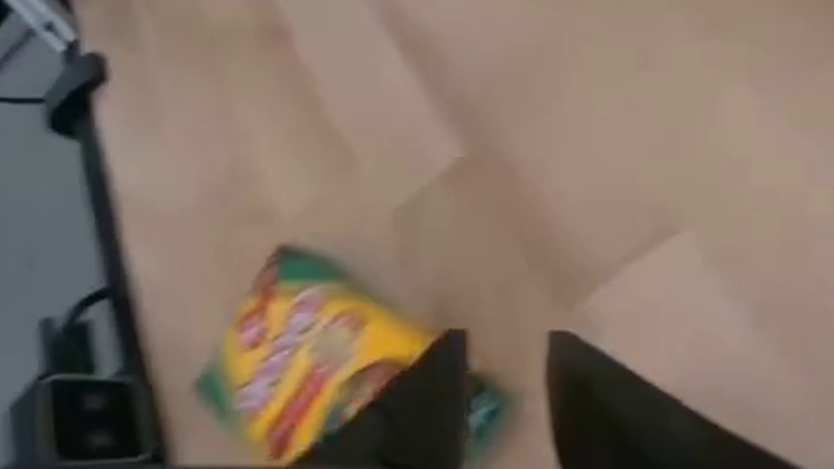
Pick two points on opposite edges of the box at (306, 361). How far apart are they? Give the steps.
True size ≈ 7.1 cm
Edges: (250, 442), (358, 288)
Size in the image = √((358 - 250)² + (442 - 288)²) = 188 px
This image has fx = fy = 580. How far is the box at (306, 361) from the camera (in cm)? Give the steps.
Depth = focal length × true size / size in the image = 580 × 7.1 / 188 = 21.9 cm
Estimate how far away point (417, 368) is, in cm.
8.5
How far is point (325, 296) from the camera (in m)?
0.217
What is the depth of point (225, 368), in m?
0.231
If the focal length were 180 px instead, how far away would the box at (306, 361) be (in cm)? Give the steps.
Depth = focal length × true size / size in the image = 180 × 7.1 / 188 = 6.8 cm
